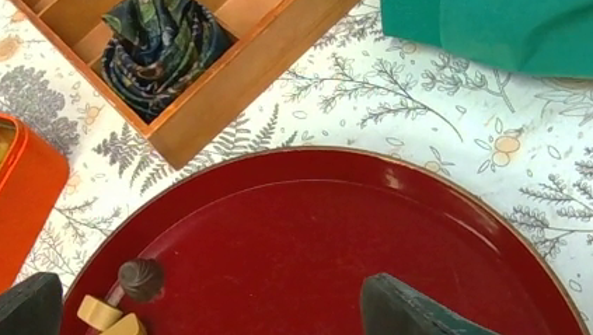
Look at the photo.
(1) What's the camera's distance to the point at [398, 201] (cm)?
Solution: 35.7 cm
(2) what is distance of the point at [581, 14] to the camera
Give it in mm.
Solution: 339 mm
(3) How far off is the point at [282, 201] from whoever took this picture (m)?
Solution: 0.377 m
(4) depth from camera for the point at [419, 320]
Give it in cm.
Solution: 11.2 cm
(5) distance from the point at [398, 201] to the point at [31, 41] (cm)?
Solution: 36.6 cm
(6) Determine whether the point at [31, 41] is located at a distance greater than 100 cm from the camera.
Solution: no
